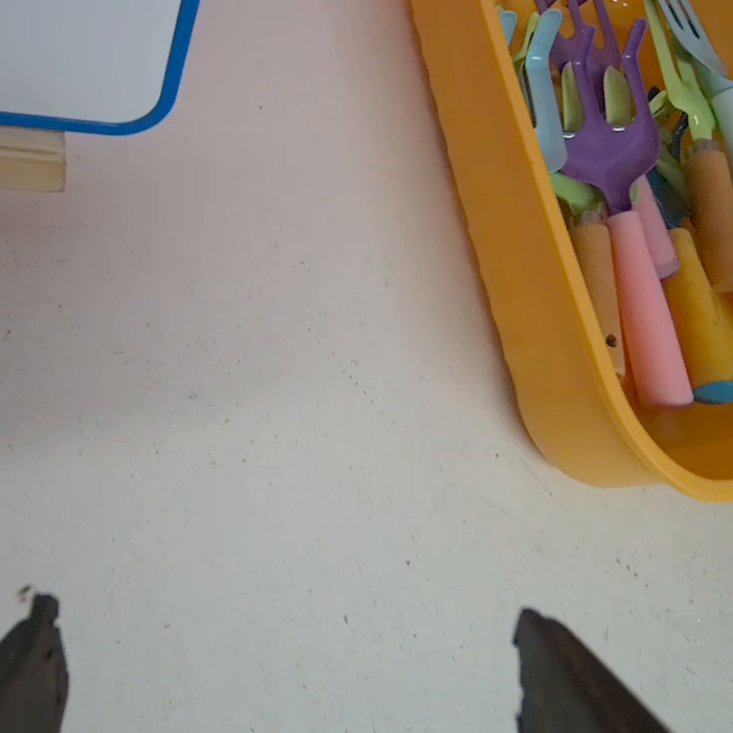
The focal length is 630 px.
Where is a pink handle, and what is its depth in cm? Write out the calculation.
Location: (654, 351)
Endpoints: (615, 215), (668, 406)
Apparent size = sqrt((668 - 615)^2 + (406 - 215)^2) = 198 px
Physical size ≈ 10.4 cm
Distance from the camera = focal length * physical size / apparent size = 630 * 10.4 / 198 = 33.1 cm
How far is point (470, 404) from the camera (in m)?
0.303
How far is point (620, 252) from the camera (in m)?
0.360
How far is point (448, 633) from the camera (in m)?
0.259
